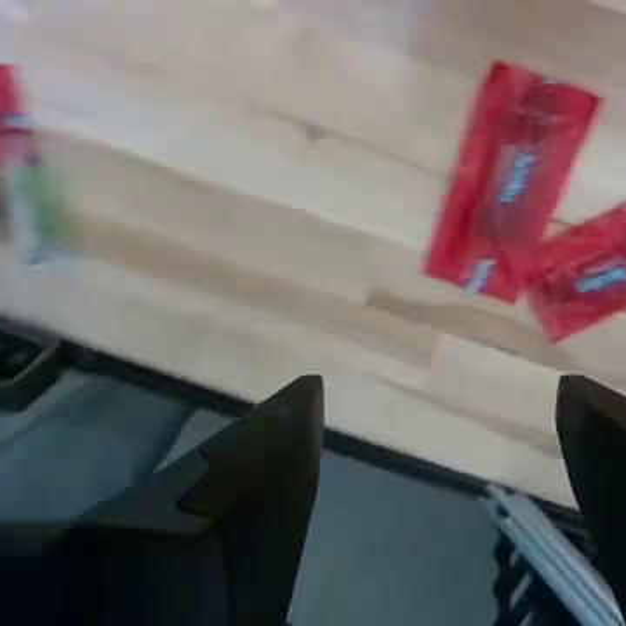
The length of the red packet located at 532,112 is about 115 millimetres.
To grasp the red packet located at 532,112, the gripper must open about 54 millimetres.
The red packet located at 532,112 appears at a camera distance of 270 millimetres.
